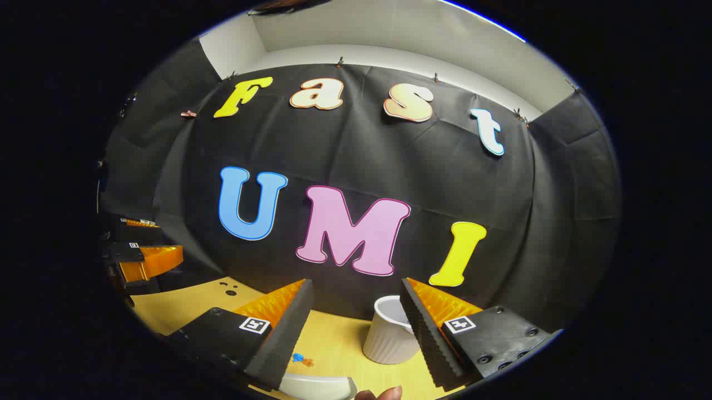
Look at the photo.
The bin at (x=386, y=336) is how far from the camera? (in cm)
From the lens, the bin at (x=386, y=336) is about 32.2 cm away.
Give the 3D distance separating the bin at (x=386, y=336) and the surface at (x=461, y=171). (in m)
The 3D distance between the bin at (x=386, y=336) and the surface at (x=461, y=171) comes to 0.675 m.
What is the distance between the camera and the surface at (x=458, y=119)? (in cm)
The estimated depth of the surface at (x=458, y=119) from the camera is 61.0 cm.
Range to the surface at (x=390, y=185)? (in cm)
The camera is separated from the surface at (x=390, y=185) by 59.0 cm.
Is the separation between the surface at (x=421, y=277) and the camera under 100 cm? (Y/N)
Y.
